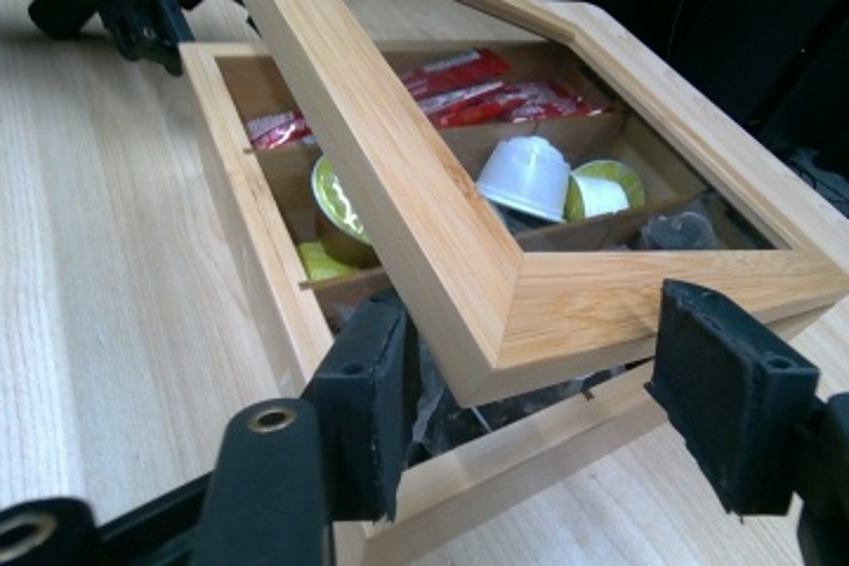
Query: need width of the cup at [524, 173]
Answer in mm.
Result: About 39mm across.
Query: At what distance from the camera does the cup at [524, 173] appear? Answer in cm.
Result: The cup at [524, 173] sits about 23.9cm away.
